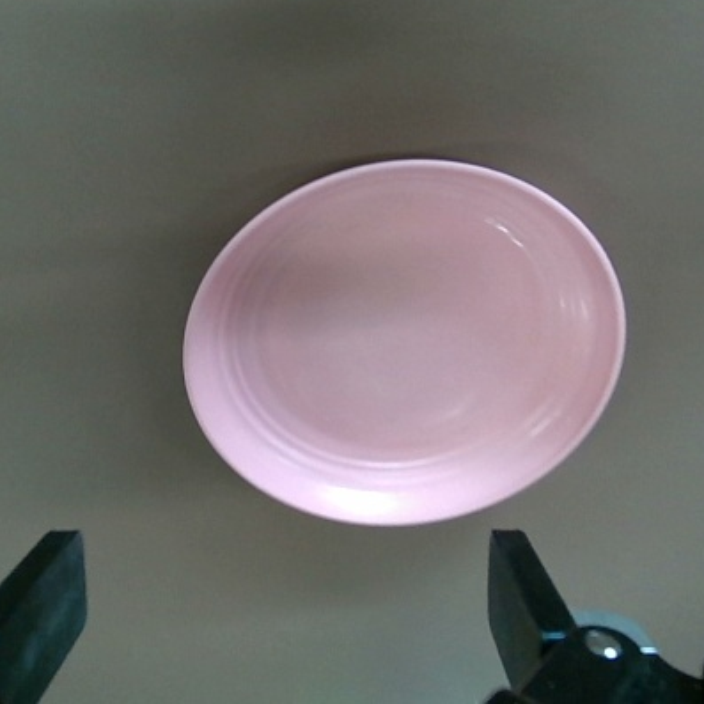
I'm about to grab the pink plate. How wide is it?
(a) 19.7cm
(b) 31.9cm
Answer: (a)
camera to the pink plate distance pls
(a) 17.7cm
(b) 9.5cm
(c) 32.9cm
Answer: (c)
